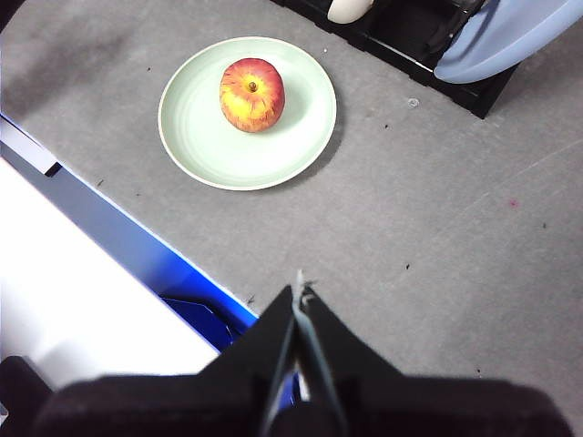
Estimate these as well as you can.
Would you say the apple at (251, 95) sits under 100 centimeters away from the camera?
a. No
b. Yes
b
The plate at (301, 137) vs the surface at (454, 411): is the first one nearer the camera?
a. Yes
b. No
b
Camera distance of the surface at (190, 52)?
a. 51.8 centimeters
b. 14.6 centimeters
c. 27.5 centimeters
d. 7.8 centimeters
a
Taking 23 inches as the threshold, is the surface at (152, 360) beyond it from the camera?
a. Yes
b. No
b
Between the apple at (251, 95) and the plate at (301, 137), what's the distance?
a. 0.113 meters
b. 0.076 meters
b
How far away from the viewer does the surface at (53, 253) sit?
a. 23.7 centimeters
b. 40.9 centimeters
b
